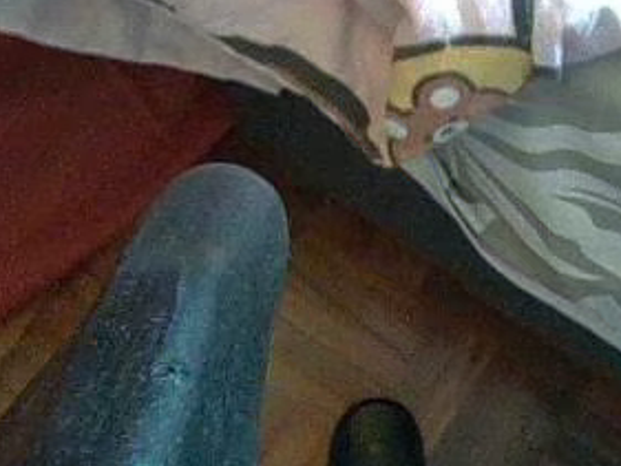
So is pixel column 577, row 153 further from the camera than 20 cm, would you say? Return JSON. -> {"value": true}
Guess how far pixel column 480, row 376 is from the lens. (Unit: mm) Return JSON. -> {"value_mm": 686}
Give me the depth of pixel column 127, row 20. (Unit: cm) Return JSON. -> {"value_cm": 36.9}
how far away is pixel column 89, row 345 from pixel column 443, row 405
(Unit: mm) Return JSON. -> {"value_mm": 637}
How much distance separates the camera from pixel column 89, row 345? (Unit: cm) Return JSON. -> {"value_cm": 7.0}
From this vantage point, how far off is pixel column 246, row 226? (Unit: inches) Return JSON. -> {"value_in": 3.5}
